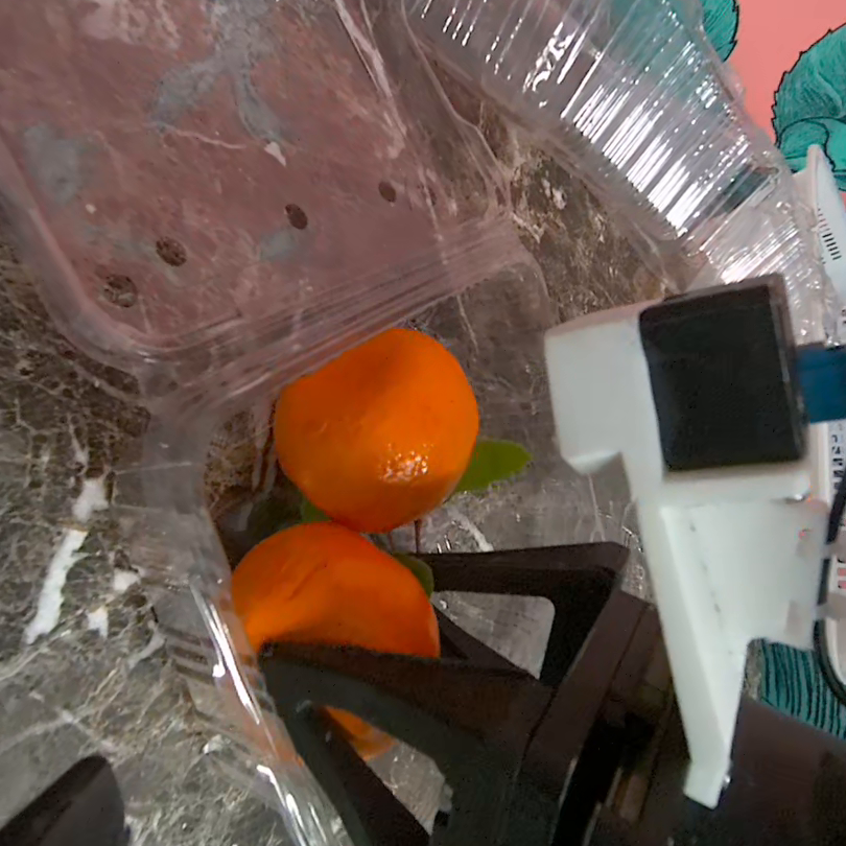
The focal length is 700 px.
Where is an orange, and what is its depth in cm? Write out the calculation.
Position in the image: (375, 421)
Endpoints: (295, 485), (469, 384)
Size in pixels = √((469 - 295)² + (485 - 384)²) = 201 px
True size ≈ 5.4 cm
Distance from the camera = focal length × true size / size in pixels = 700 × 5.4 / 201 = 18.8 cm
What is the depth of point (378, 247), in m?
0.28
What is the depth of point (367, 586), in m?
0.18
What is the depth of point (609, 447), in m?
0.13
